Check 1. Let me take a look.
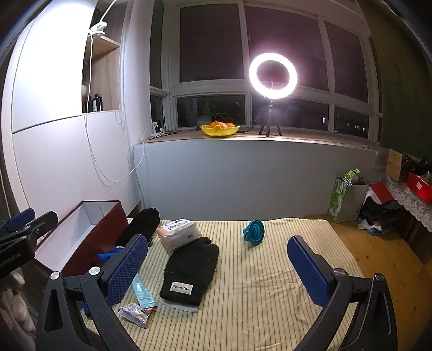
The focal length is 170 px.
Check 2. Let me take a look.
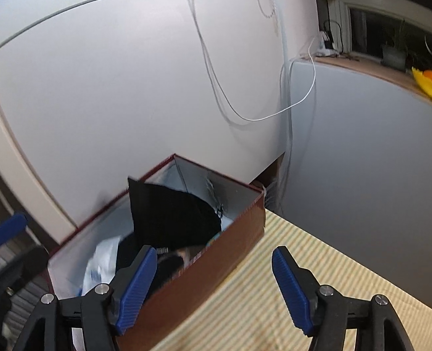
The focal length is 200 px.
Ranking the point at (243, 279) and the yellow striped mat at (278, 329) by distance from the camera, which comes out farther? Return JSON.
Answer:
{"result": "point at (243, 279)"}
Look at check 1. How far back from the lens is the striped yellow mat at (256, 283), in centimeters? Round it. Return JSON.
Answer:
{"result_cm": 29}
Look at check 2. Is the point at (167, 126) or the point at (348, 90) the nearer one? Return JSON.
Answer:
{"result": "point at (167, 126)"}
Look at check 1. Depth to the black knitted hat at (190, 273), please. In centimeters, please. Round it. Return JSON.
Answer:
{"result_cm": 30}
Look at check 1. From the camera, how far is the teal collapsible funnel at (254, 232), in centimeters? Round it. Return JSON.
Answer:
{"result_cm": 41}
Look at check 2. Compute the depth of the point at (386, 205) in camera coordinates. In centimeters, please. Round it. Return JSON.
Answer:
{"result_cm": 46}
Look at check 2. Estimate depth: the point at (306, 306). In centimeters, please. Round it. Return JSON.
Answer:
{"result_cm": 6}
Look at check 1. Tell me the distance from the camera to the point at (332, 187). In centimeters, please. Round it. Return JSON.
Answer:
{"result_cm": 82}
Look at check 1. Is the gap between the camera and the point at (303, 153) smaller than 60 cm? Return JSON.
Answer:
{"result": false}
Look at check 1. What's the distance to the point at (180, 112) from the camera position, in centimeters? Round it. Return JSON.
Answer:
{"result_cm": 142}
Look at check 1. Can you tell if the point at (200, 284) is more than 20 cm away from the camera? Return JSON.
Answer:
{"result": true}
